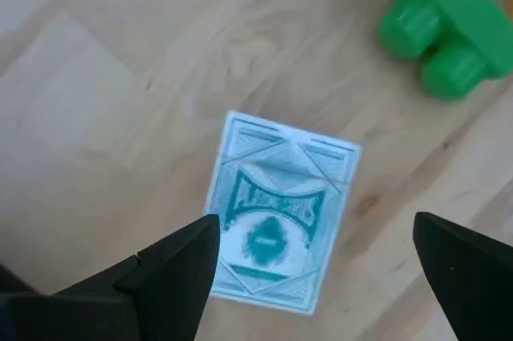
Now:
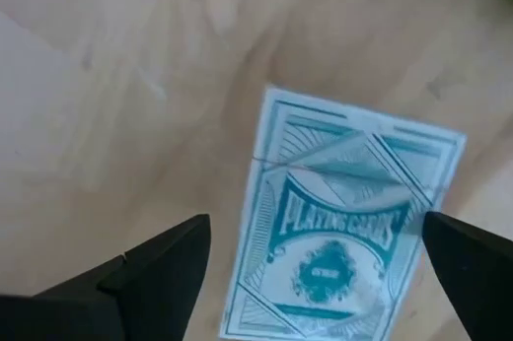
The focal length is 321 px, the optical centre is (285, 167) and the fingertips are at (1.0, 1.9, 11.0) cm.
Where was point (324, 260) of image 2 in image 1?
[264, 231]
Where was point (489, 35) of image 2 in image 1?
[406, 107]
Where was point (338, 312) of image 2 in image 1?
[276, 275]
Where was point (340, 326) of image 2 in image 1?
[278, 287]
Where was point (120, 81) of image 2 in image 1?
[166, 101]
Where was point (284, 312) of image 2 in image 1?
[236, 272]
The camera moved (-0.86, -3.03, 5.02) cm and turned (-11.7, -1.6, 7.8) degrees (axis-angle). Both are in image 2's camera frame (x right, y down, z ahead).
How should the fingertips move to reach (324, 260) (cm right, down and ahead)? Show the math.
Same point in image 1: (264, 231)
Lens distortion: small
Without the rotation = (264, 231) rotated by (11.7, 1.6, -7.8) degrees = (278, 166)
Shift in y = 166 - 260 = -94 px
Pixels from centre = 166 - 167 = -1 px
Depth = (focal length * move down - pixels from centre * move ahead) / shift = (321 * (-3.03) - (-1) * 5.02) / (-94) = (-972.63 - (-5.02)) / (-94) = -967.61 / (-94) = 10.3 cm
Right of the camera = (x - centre x) * depth / focal length = (324 - 285) * 10.3 / 321 = 1.3 cm
Down from the camera = (y - centre y) * depth / focal length = (260 - 167) * 10.3 / 321 = 3.0 cm
From the fingertips = (right, down, depth) - fingertips = (1.3, 3.0, 10.3) - (1.0, 1.9, 11.0) = (0.3, 1.1, -0.7) cm
Is that point where the fingertips would close? yes
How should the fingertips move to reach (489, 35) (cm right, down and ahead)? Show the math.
Same point in image 1: (406, 107)
Lens distortion: small
Without the rotation = (406, 107) rotated by (11.7, 1.6, -7.8) degrees = (410, 16)
Shift in x = 410 - 489 = -79 px
Pixels from centre = 410 - 285 = 125 px
Depth = (focal length * move right - pixels from centre * move ahead) / shift = (321 * (-0.86) - 125 * 5.02) / (-79) = (-276.06 - 627.5) / (-79) = -903.56 / (-79) = 11.4 cm
Right of the camera ≈ 7.4 cm
Down from the camera ≈ -4.8 cm
From the fingertips = (right, down, depth) - fingertips = (7.4, -4.8, 11.4) - (1.0, 1.9, 11.0) = (6.4, -6.7, 0.4) cm
Is that point where the fingertips would close? no
